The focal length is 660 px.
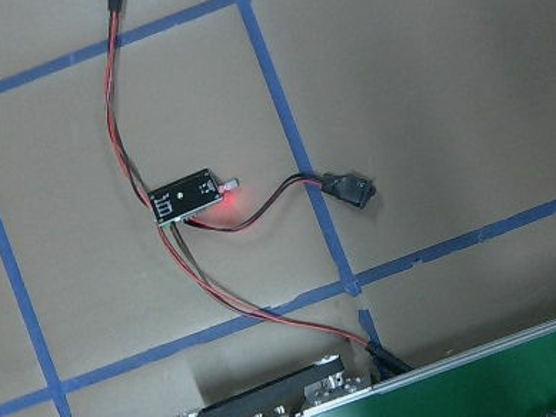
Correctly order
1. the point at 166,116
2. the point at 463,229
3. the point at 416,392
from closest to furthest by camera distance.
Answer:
the point at 416,392
the point at 463,229
the point at 166,116

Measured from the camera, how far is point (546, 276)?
47.9 centimetres

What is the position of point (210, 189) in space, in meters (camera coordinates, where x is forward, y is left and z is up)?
(0.497, 0.049, 0.014)

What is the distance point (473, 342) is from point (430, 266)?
0.065 meters

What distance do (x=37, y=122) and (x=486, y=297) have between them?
0.369m

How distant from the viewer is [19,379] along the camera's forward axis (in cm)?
51.8

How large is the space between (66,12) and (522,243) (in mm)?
392

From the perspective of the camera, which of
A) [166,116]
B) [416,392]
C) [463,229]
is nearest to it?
[416,392]

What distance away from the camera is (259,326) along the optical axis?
500 millimetres

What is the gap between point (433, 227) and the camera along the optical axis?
0.490 metres

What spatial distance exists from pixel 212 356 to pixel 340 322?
0.101 metres

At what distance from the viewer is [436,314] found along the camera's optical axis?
485mm

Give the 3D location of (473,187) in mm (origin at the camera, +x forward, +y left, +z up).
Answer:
(489, -147, 16)

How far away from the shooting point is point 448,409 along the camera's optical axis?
1.331 feet

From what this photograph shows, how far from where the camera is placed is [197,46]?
0.521 meters

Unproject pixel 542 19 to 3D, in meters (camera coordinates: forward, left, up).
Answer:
(0.493, -0.199, 0.143)

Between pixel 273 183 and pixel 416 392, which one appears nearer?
pixel 416 392

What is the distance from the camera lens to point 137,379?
508 millimetres

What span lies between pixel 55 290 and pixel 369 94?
0.930 ft

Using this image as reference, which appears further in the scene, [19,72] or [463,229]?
[19,72]

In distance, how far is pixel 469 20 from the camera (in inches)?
19.66

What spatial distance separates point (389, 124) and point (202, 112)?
0.143 m
